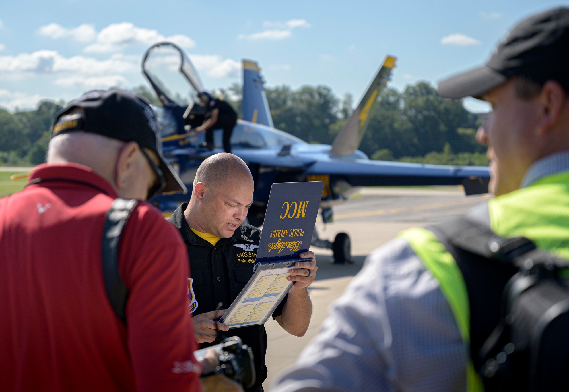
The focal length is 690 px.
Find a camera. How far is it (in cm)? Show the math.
Pixel: (232, 361)
Endpoints: (206, 347), (255, 375)
Span in the image = sqrt((255 - 206)^2 + (375 - 347)^2) = 56 px
Actual span ≈ 12.9 cm
Distance from the camera = focal length * actual span / span in the image = 690 * 12.9 / 56 = 158.9 cm
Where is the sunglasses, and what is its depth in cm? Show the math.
Pixel: (158, 177)
Endpoints: (142, 148), (158, 192)
Span in the image = sqrt((158 - 142)^2 + (192 - 148)^2) = 47 px
Actual span ≈ 11.5 cm
Distance from the camera = focal length * actual span / span in the image = 690 * 11.5 / 47 = 168.8 cm
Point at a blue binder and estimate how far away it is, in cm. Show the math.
Pixel: (277, 250)
Endpoints: (244, 325), (307, 182)
Span in the image = sqrt((307 - 244)^2 + (325 - 182)^2) = 156 px
Actual span ≈ 47.9 cm
Distance from the camera = focal length * actual span / span in the image = 690 * 47.9 / 156 = 211.9 cm
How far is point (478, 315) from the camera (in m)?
1.223
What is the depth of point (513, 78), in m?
1.320
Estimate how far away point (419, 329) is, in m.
1.241
